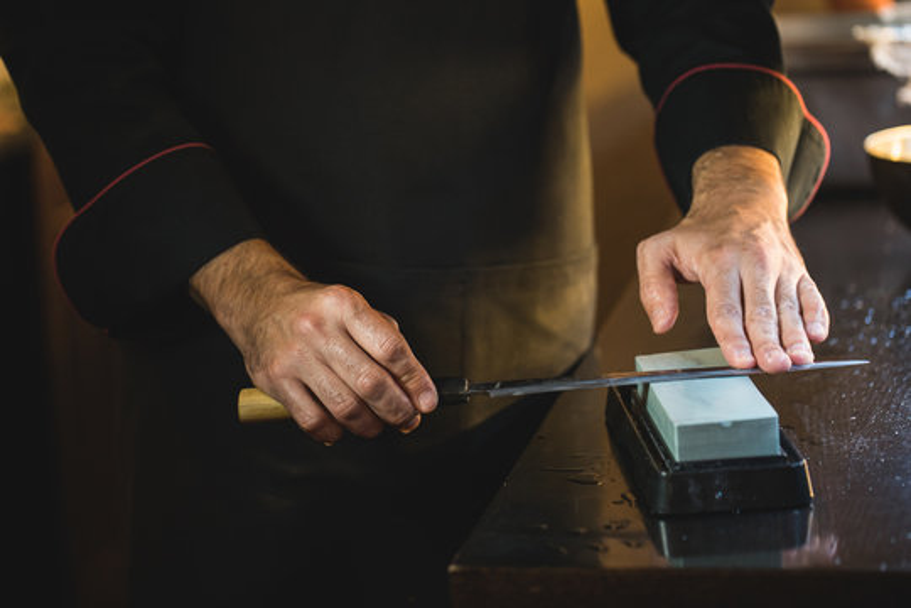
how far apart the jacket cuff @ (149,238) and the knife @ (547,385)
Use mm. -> About 281 millimetres
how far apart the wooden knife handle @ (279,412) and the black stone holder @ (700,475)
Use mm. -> About 249 millimetres
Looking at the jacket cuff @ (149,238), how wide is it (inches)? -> About 5.2 inches
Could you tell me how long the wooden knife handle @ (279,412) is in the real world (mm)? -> About 135 millimetres
